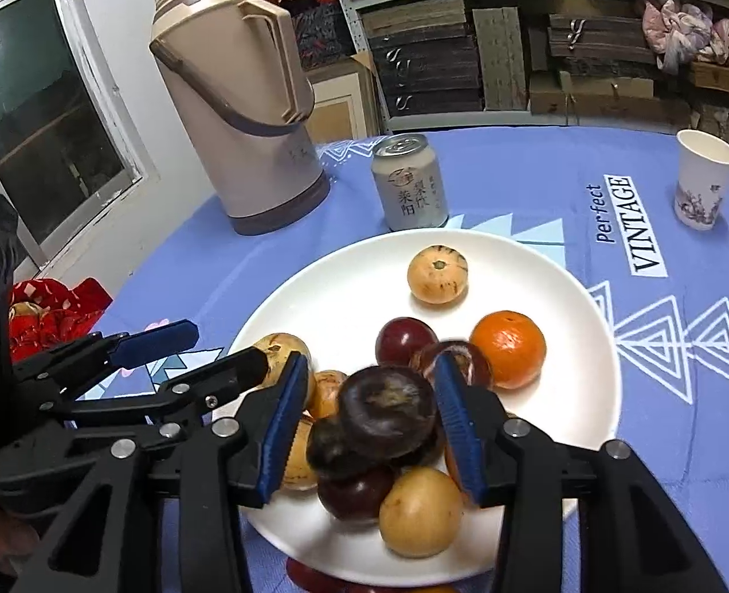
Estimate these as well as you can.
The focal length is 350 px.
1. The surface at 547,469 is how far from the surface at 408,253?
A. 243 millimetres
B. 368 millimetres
A. 243 millimetres
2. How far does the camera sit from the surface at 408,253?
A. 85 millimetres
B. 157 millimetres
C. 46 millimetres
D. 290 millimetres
D. 290 millimetres
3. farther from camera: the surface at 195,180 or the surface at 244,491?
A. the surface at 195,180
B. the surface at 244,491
A. the surface at 195,180
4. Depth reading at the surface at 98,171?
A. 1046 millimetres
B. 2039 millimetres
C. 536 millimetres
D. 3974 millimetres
A. 1046 millimetres
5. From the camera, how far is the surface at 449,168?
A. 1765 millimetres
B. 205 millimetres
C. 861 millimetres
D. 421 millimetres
D. 421 millimetres
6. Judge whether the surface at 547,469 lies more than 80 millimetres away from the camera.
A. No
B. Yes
A. No
